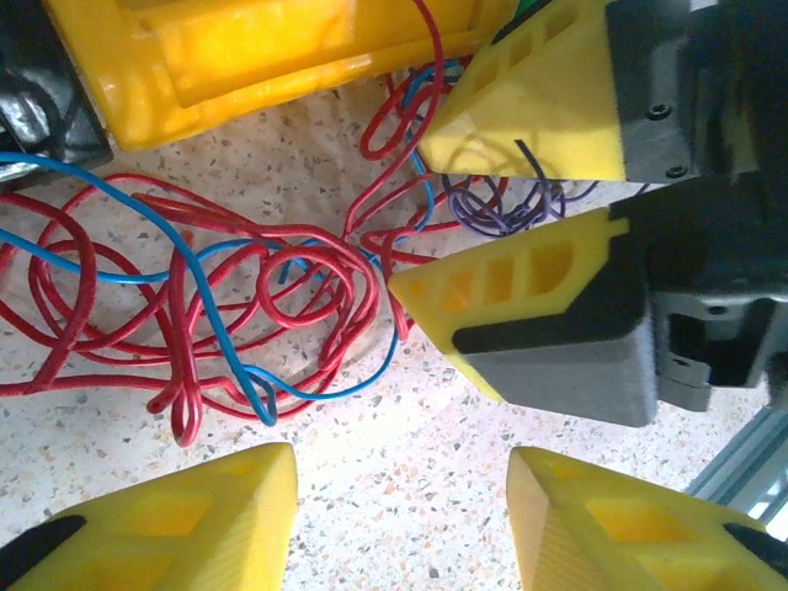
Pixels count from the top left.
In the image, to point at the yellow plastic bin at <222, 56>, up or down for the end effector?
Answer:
up
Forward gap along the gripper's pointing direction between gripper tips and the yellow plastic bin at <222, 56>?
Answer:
5.1 centimetres
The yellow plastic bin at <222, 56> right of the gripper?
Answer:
nope
